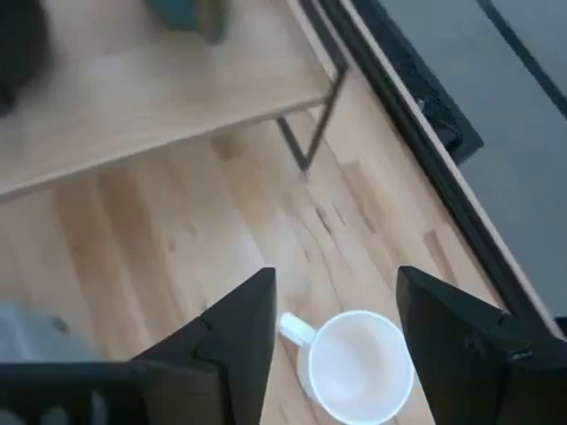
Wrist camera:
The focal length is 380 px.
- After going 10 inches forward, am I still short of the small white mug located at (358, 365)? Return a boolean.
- False
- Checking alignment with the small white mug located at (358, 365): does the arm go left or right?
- Pretty sure it's right.
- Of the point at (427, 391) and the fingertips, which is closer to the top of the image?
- The fingertips are closer to the top edge than the point at (427, 391).
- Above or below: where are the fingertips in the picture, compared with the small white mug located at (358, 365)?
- The fingertips appear above the small white mug located at (358, 365) in the picture.
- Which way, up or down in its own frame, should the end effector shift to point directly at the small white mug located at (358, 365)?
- Go down.
